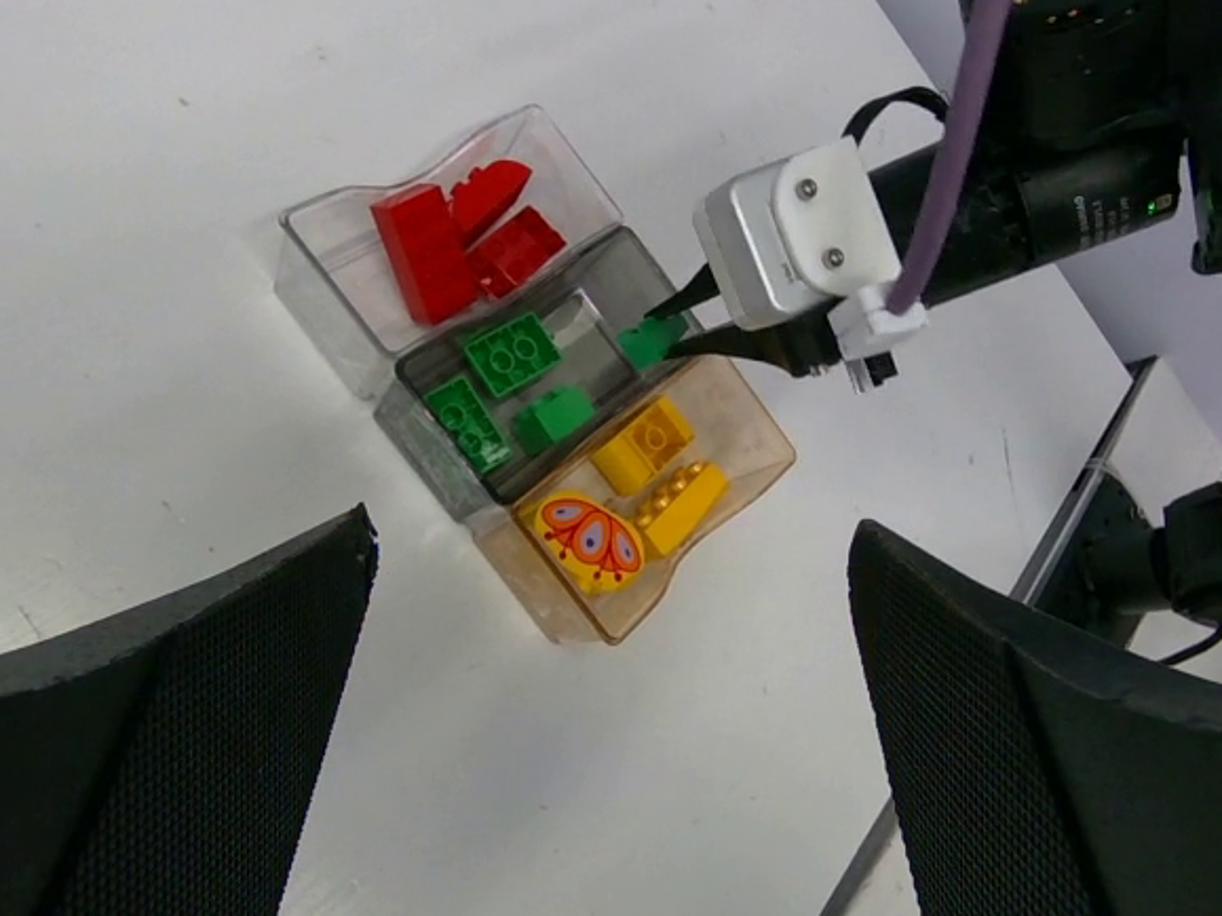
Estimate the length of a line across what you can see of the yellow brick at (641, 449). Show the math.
True size ≈ 5.9 cm
Edge pixels: (606, 481), (681, 416)
Apparent size = √((681 − 606)² + (481 − 416)²) = 99 px
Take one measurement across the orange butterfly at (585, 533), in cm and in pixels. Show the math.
True size ≈ 5.5 cm
Edge pixels: (550, 498), (626, 574)
Apparent size = √((626 − 550)² + (574 − 498)²) = 107 px
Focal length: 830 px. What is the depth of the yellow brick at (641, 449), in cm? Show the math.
Depth = focal length × true size / apparent size = 830 × 5.9 / 99 = 49.5 cm
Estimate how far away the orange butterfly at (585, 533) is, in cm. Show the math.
Depth = focal length × true size / apparent size = 830 × 5.5 / 107 = 42.7 cm
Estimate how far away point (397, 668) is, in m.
0.387
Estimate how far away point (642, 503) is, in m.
0.475
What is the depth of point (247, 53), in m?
0.435
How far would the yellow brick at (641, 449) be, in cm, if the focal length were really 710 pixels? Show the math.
Depth = focal length × true size / apparent size = 710 × 5.9 / 99 = 42.3 cm
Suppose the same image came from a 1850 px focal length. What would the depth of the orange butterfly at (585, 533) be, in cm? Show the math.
Depth = focal length × true size / apparent size = 1850 × 5.5 / 107 = 95.1 cm
